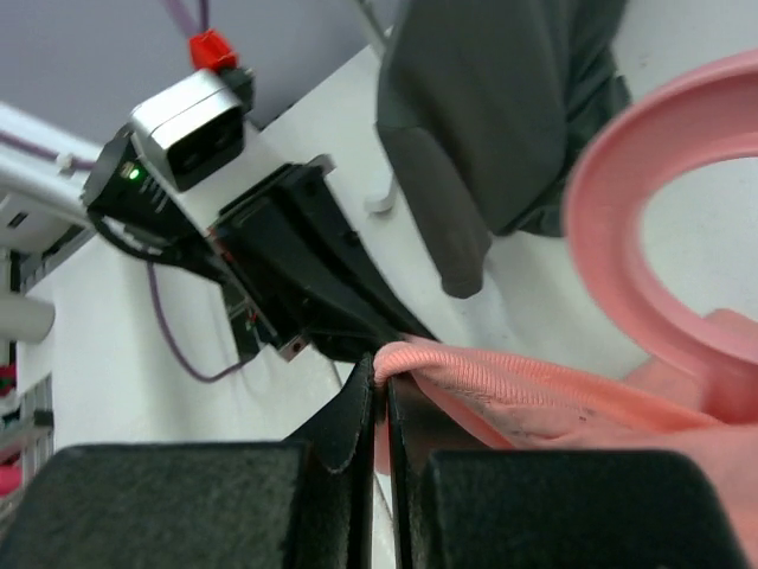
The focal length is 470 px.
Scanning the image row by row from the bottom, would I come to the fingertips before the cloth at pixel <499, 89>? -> Yes.
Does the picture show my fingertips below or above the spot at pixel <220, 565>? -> In the picture, the fingertips are above the spot at pixel <220, 565>.
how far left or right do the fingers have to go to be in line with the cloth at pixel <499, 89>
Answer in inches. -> My estimate is 3.5 inches right.
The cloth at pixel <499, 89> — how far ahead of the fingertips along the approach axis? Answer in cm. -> 27.4 centimeters forward.
